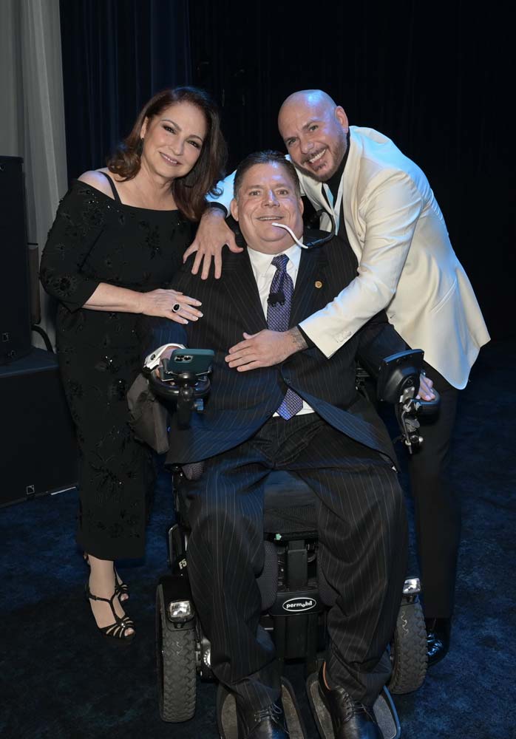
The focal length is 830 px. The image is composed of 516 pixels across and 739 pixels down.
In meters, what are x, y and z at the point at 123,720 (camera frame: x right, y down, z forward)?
(-0.35, 0.92, 2.17)

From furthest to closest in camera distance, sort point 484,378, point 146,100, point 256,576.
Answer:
point 484,378, point 146,100, point 256,576

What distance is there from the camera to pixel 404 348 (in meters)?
2.21

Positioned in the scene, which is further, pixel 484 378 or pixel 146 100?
pixel 484 378

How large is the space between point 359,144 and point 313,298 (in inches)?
17.3

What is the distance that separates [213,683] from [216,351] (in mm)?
940

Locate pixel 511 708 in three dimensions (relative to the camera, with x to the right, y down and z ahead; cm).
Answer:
(67, 89, 218)

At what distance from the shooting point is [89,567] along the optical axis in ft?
9.16

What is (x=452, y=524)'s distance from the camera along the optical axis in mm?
2324

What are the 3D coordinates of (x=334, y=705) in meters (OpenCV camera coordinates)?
(0.18, 0.79, 1.95)

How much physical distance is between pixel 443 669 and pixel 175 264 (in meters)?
1.39

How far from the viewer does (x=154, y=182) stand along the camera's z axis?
2.37m

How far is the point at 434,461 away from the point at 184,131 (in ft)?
3.76

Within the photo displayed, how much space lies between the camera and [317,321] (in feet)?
6.88

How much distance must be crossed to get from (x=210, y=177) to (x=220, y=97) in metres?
2.27

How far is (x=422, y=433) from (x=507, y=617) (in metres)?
0.77

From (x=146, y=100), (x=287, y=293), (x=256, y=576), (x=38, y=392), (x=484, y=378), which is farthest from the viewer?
(x=484, y=378)

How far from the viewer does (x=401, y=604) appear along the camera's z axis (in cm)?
212

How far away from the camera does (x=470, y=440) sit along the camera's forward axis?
4184 millimetres

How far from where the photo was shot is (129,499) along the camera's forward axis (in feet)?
8.29

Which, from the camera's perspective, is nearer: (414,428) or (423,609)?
(414,428)

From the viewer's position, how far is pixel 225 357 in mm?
2189

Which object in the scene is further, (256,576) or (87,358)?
(87,358)
